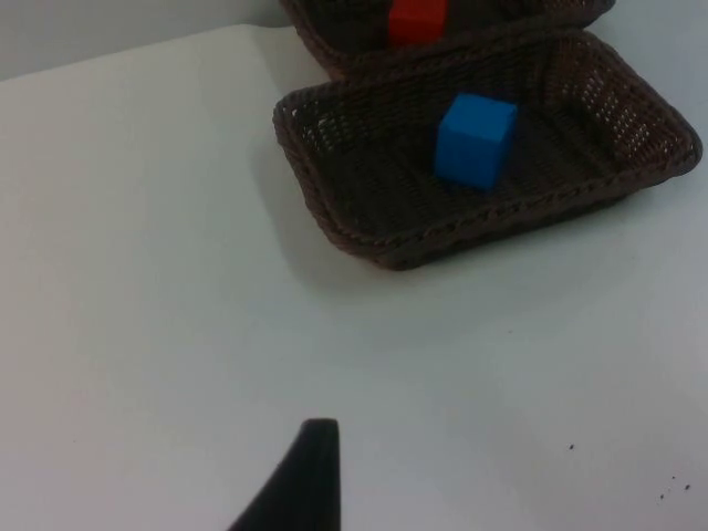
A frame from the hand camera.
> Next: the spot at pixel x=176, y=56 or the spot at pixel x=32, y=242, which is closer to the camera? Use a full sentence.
Comparing the spot at pixel x=176, y=56 and the spot at pixel x=32, y=242, the smaller distance from the camera belongs to the spot at pixel x=32, y=242.
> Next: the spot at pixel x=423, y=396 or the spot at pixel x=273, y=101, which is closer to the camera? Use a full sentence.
Comparing the spot at pixel x=423, y=396 and the spot at pixel x=273, y=101, the smaller distance from the camera belongs to the spot at pixel x=423, y=396.
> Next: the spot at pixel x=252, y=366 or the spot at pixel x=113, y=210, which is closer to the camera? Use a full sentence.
Comparing the spot at pixel x=252, y=366 and the spot at pixel x=113, y=210, the smaller distance from the camera belongs to the spot at pixel x=252, y=366.
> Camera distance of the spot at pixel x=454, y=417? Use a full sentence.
Along the camera's viewing axis, the spot at pixel x=454, y=417 is 17.1 inches out.
